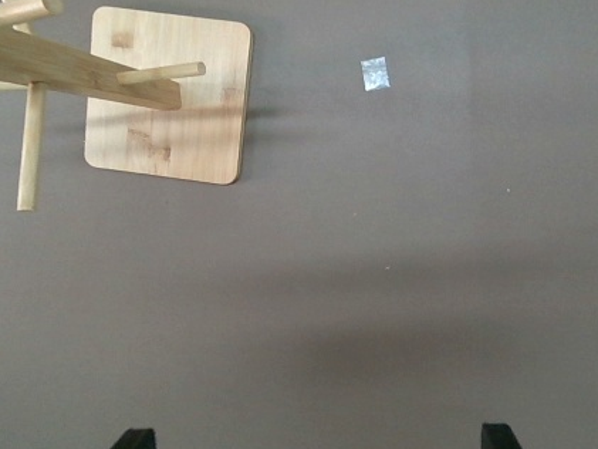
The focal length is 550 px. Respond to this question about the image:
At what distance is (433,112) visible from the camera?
53.3 cm

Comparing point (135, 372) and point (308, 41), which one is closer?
point (308, 41)

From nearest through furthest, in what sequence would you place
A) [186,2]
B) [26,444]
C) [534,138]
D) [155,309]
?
1. [534,138]
2. [186,2]
3. [155,309]
4. [26,444]

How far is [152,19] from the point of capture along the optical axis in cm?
56.3

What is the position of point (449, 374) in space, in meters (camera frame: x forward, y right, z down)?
(0.563, 0.158, 0.157)

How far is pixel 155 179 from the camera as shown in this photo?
0.590 m

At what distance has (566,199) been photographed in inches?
20.55

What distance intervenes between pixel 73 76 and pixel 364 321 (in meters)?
0.352

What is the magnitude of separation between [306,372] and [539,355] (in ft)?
0.804

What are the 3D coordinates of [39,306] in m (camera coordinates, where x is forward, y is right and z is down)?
(0.630, -0.282, 0.089)

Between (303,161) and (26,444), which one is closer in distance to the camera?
(303,161)

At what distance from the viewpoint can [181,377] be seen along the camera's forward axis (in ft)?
2.012

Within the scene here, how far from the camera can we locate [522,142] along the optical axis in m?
0.522

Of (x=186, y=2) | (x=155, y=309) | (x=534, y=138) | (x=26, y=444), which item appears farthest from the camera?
(x=26, y=444)

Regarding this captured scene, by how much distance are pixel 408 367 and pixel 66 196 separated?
40.4 cm

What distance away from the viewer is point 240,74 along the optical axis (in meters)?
0.555

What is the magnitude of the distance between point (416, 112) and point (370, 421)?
0.328 metres

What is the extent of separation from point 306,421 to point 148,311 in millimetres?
207

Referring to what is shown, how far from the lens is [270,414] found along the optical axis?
602mm

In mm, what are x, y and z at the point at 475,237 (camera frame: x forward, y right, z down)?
(542, 178, 14)

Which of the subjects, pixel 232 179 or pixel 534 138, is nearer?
pixel 534 138

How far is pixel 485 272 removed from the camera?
0.544m

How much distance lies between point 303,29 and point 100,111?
22.3cm
